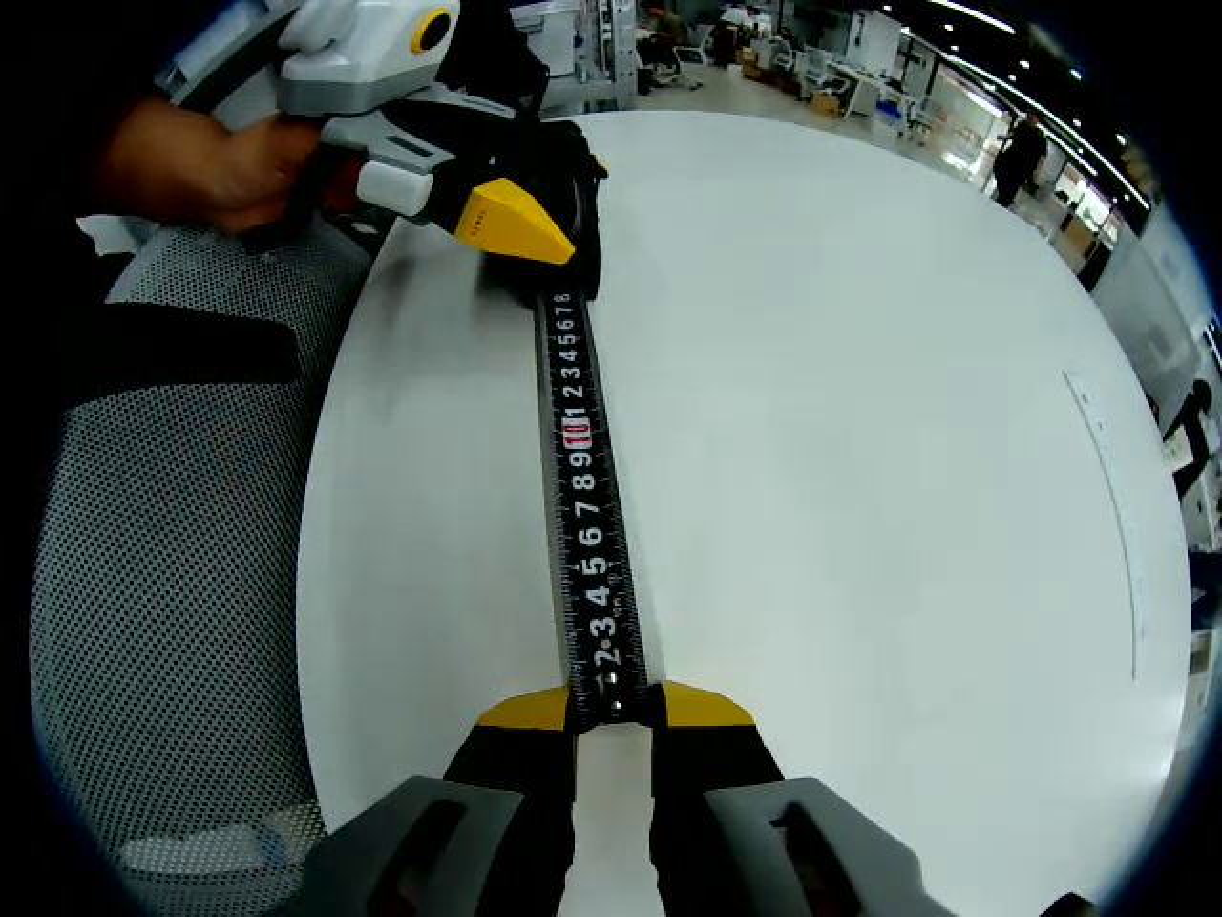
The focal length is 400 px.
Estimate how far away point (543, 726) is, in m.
0.08
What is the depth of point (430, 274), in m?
0.21
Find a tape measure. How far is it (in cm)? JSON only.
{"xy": [592, 572], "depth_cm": 12.2}
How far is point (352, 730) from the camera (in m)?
0.12
